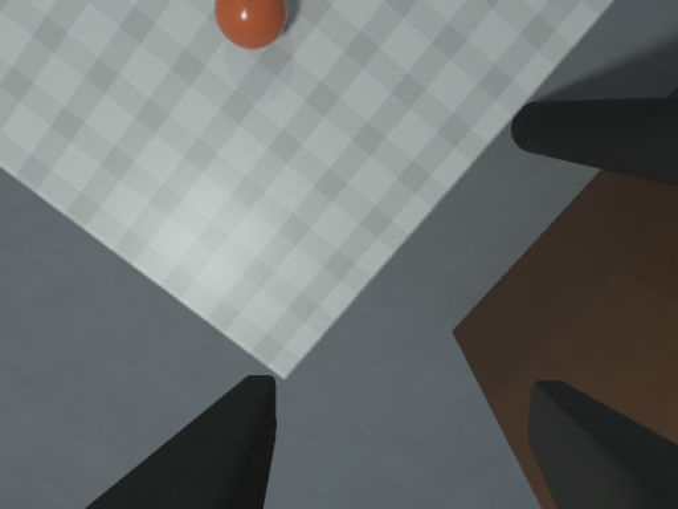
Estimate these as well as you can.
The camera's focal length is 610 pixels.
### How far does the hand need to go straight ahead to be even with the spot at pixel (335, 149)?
0.315m

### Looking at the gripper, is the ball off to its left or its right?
left

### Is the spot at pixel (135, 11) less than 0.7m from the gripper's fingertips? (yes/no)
yes

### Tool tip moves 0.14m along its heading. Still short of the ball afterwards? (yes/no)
yes

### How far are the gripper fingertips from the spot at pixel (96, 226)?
0.362m

